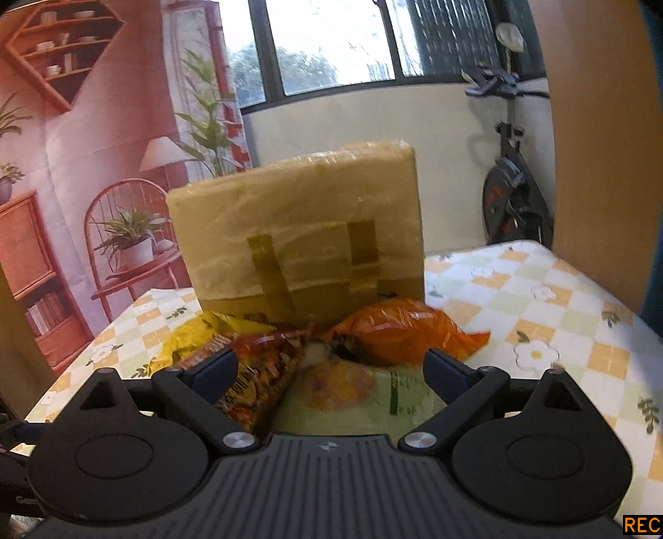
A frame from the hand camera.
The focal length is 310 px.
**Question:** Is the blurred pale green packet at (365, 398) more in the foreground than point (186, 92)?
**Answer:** yes

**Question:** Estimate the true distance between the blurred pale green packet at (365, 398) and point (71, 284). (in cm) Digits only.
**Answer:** 107.7

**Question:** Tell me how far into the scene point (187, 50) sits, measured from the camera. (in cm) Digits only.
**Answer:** 102.1

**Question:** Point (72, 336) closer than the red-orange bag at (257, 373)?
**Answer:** no

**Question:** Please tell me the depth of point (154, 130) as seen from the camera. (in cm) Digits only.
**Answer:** 99.5

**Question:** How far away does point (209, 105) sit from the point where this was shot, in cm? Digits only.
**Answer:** 119.6

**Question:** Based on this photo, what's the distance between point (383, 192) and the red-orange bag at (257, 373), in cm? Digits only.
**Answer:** 20.3

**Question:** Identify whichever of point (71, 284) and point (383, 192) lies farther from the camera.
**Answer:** point (71, 284)

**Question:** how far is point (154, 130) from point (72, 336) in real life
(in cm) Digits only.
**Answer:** 83.6

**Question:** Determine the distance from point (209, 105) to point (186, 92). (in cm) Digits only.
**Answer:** 14.3

